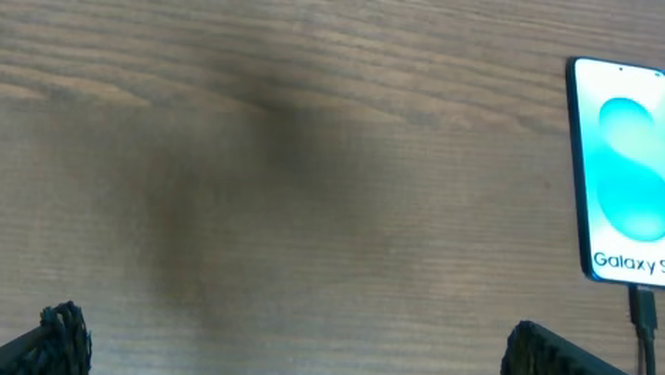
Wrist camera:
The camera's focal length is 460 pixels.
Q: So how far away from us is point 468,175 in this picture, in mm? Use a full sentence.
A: From the viewpoint of this photo, point 468,175 is 307 millimetres away.
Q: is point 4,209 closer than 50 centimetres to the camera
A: yes
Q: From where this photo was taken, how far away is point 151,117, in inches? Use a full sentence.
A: From where the picture was taken, point 151,117 is about 11 inches away.
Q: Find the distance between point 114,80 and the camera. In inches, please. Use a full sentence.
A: Point 114,80 is at a depth of 11 inches.
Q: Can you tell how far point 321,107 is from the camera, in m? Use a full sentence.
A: Measured from the camera, point 321,107 is 0.30 metres away.
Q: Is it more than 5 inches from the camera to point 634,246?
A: yes
